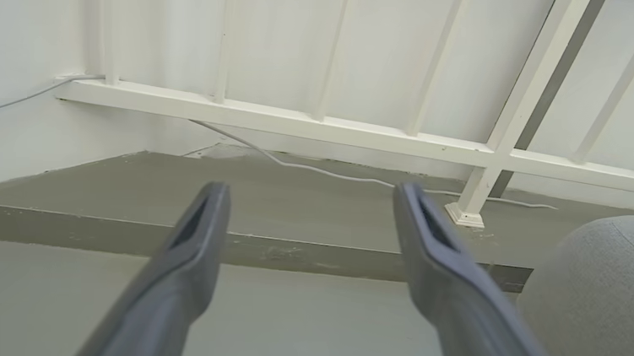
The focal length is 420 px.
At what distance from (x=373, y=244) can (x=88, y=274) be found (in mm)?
503

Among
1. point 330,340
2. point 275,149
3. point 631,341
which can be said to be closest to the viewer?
point 631,341

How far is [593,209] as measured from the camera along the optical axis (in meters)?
1.167

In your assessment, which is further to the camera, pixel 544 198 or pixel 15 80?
pixel 544 198

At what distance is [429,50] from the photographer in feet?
3.167

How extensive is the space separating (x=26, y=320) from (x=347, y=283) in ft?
1.721

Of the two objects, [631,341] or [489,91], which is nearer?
[631,341]

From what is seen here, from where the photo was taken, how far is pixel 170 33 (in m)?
0.798

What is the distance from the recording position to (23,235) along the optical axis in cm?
66.9

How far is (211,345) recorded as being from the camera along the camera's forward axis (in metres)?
0.610

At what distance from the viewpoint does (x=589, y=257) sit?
57.3cm

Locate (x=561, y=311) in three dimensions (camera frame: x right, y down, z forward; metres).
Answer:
(0.340, 0.186, 0.586)

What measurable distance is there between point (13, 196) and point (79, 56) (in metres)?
0.262

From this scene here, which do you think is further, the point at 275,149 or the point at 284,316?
the point at 275,149

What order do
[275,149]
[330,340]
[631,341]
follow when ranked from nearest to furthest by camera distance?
[631,341] → [330,340] → [275,149]

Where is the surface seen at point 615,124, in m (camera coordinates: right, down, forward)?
(0.691, -0.125, 0.971)

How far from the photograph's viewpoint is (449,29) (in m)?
0.720

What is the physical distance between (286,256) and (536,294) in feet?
1.343

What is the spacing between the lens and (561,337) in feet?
1.894

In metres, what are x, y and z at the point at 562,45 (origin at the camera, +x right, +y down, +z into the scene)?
(0.442, -0.239, 0.752)

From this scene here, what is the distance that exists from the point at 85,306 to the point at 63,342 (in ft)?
0.210

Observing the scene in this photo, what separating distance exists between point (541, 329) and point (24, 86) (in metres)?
0.877

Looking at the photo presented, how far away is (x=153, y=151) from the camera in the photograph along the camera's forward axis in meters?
0.889
